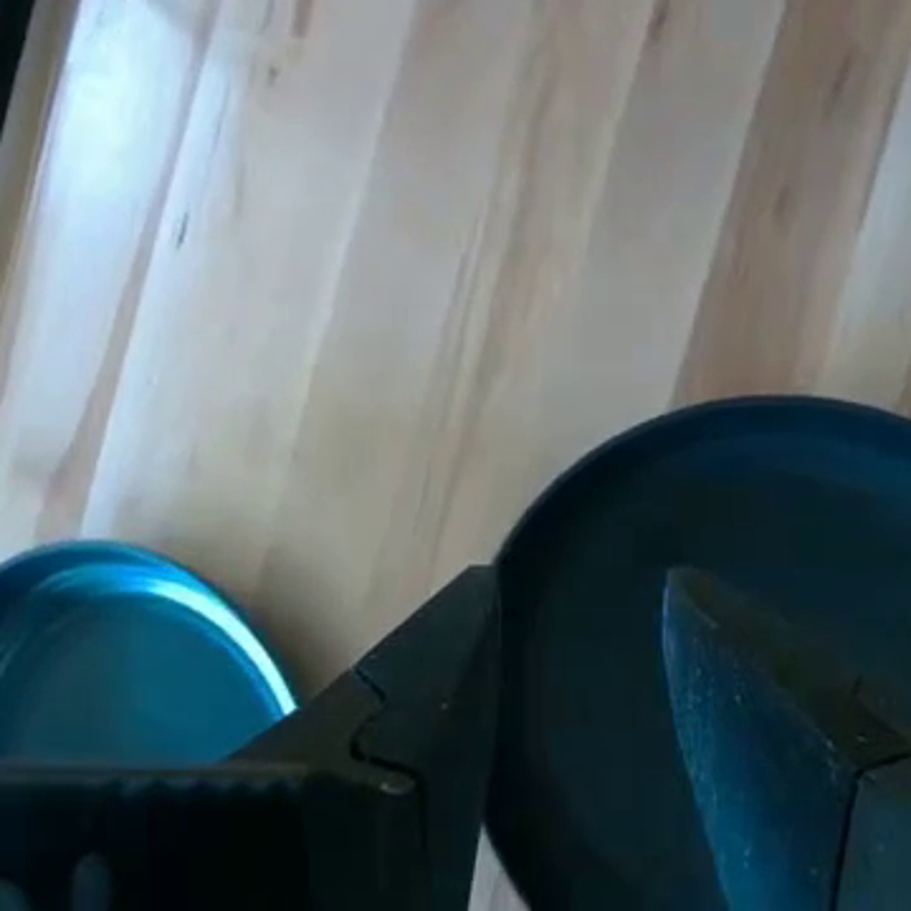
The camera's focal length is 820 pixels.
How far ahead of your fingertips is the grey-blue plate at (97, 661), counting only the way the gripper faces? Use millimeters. 185 mm
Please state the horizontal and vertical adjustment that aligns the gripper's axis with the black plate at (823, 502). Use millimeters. 87 mm right / 45 mm down
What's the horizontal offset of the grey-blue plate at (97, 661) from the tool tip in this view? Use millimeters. 180 mm left
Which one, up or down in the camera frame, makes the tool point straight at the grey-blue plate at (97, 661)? down
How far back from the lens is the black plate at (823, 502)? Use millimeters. 259 mm
